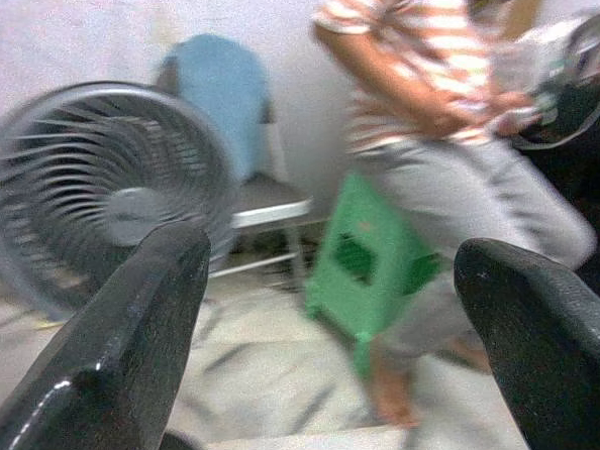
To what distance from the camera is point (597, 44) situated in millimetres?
1198

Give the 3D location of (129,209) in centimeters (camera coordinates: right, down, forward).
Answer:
(-17.6, -1.6, 42.6)

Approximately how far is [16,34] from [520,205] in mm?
1220

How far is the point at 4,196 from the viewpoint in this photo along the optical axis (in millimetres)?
367

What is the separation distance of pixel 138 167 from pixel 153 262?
0.387 metres

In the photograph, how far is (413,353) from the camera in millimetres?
872

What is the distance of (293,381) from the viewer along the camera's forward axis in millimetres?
1045

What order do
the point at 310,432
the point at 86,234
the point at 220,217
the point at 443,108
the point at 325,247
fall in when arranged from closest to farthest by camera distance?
the point at 86,234
the point at 220,217
the point at 443,108
the point at 310,432
the point at 325,247

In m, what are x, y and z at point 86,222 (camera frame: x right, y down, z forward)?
(-0.214, -0.002, 0.414)

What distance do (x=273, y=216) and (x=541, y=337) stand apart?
1033 mm

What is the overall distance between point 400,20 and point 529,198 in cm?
46.1

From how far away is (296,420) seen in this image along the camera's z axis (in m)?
0.946

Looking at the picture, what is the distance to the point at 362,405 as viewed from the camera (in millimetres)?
999

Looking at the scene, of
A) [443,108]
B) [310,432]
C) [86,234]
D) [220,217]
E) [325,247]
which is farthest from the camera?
[325,247]

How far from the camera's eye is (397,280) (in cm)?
98.6

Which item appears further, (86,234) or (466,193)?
(466,193)

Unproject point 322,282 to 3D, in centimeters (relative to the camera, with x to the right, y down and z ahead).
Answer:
(6.4, 16.2, 116.9)

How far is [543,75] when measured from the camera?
1.261 meters

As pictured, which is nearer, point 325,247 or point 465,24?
point 465,24

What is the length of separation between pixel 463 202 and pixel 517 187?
19.4 cm

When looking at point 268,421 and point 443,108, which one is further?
point 268,421

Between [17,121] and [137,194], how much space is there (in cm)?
11.9

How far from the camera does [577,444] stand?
0.063 metres
